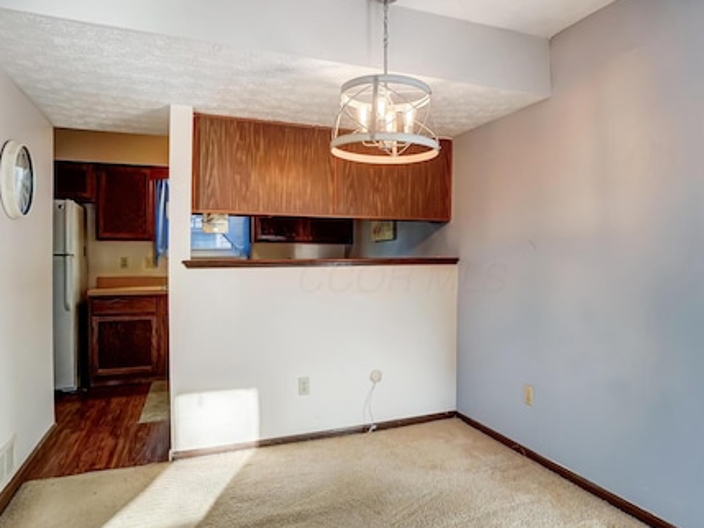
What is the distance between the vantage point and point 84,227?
5.20 metres

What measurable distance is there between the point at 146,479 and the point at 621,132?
10.2ft

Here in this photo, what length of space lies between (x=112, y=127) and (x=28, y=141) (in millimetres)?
700

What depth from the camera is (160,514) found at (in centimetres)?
248

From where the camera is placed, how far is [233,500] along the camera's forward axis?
2.58m

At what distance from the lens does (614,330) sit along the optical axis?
7.85ft

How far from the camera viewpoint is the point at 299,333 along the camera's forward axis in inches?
135

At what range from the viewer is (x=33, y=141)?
3.19 m

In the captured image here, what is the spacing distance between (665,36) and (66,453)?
4.02 meters

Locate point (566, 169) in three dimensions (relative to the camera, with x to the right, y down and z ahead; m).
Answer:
(1.20, -0.52, 2.70)

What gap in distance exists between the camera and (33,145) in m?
3.19

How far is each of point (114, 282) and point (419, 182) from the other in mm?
3424

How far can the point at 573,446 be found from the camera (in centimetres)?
265

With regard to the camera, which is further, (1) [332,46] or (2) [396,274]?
(2) [396,274]

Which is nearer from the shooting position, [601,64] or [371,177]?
[601,64]

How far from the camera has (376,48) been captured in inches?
97.3

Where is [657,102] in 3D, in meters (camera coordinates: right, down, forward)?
(1.39, -0.73, 2.16)

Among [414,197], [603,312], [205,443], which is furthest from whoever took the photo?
[414,197]

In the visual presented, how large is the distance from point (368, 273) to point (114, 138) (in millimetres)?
3116

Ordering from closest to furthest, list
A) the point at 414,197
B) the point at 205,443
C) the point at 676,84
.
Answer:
the point at 676,84 < the point at 205,443 < the point at 414,197

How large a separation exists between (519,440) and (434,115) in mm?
2169

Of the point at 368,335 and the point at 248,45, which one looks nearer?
the point at 248,45

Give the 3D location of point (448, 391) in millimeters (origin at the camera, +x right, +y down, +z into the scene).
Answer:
(763, 990, 3812)
